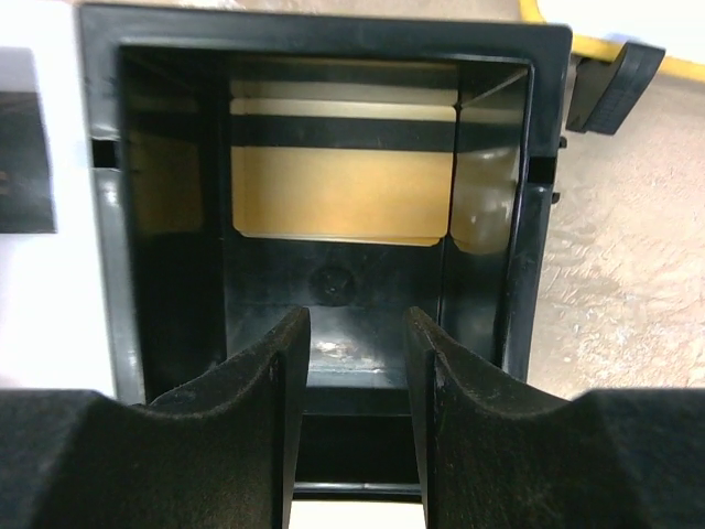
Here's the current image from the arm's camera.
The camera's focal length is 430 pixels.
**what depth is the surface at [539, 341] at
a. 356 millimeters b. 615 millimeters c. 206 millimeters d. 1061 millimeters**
c.

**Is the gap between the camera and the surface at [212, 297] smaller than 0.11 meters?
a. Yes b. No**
b.

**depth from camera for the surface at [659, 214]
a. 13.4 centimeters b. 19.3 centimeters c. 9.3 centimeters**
b.

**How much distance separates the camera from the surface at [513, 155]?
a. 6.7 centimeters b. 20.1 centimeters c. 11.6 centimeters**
c.

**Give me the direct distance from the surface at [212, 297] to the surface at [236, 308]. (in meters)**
0.018 meters

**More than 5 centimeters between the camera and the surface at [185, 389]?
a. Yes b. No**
a.

